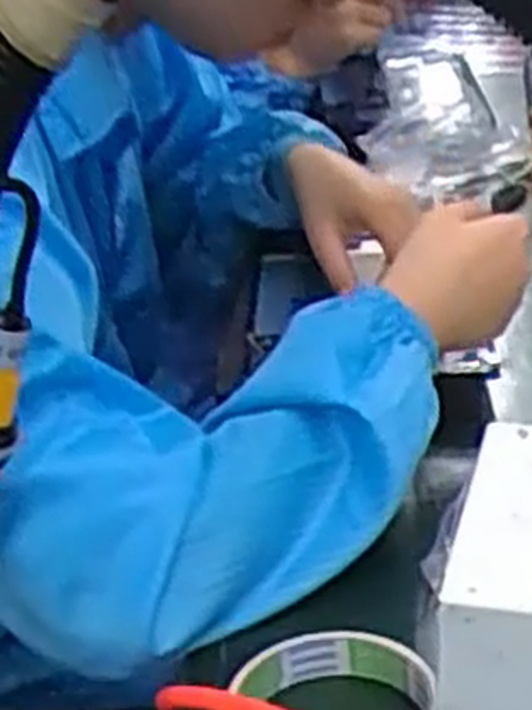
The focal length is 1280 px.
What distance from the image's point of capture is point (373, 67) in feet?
4.583

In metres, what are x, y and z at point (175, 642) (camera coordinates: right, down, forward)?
(-0.040, 0.128, 0.566)

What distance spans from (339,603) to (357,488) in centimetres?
7.3

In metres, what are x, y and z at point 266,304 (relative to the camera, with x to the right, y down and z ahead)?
(0.001, -0.039, 1.029)

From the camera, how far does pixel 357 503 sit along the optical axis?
1.942 feet

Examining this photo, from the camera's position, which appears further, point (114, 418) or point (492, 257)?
point (492, 257)

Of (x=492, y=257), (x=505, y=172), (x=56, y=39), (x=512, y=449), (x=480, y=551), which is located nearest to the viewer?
(x=56, y=39)

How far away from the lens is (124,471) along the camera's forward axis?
56.7 cm

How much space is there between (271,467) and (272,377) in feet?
0.163

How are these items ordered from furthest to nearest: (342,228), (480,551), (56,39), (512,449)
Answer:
(342,228) → (512,449) → (480,551) → (56,39)

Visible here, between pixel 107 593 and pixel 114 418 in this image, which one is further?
pixel 114 418

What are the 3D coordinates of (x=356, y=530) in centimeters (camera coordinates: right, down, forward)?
(4.2, 8.2, 59.3)

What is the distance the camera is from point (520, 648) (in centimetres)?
42.7

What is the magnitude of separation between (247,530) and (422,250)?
0.210 metres

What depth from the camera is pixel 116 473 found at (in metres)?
0.563

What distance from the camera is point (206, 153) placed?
99.3cm

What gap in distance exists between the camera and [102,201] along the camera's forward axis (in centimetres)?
75.0

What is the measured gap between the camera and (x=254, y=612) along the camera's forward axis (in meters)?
0.586

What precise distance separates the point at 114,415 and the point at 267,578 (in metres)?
0.104

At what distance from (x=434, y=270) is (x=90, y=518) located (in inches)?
10.32

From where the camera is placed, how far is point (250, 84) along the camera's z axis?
1.155 m

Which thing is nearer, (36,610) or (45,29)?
(45,29)

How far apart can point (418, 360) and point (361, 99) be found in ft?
2.241
